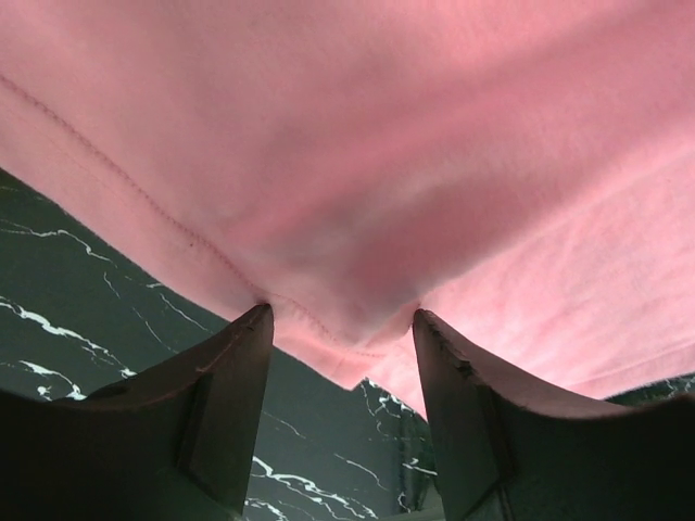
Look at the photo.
Query: Under 10 cm from my fingertips to the pink cloth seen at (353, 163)? True or false?
Result: true
